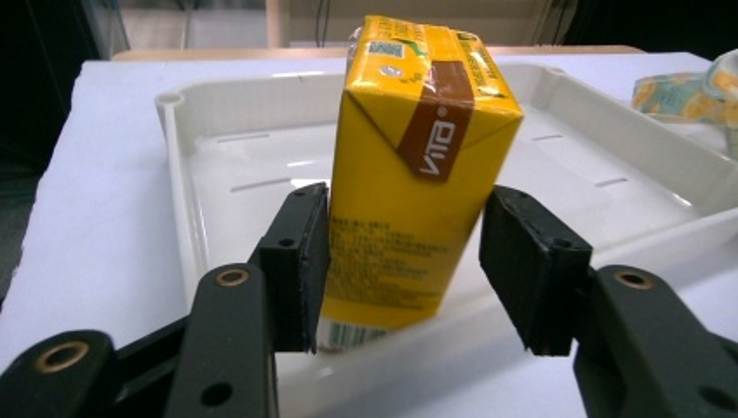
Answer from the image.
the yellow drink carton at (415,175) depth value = 91 millimeters
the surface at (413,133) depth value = 84 millimeters
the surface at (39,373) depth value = 51 millimeters
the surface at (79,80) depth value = 299 millimeters
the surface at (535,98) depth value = 347 millimeters
